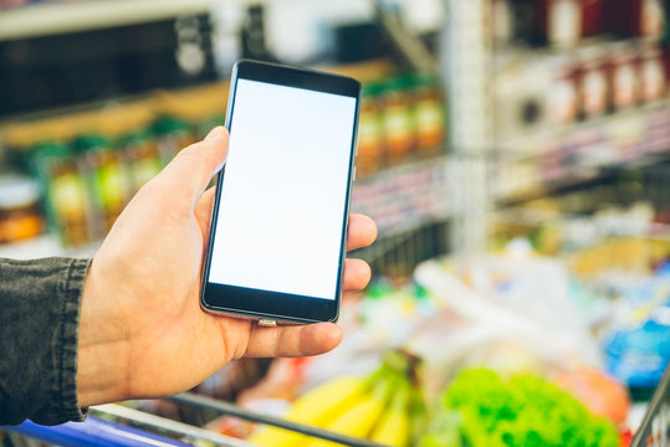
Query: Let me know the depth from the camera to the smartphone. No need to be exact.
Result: 57 cm
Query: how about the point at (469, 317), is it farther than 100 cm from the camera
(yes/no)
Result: no
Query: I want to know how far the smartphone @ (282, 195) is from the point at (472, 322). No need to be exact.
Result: 22 cm
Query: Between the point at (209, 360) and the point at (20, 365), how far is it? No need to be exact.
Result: 10 cm
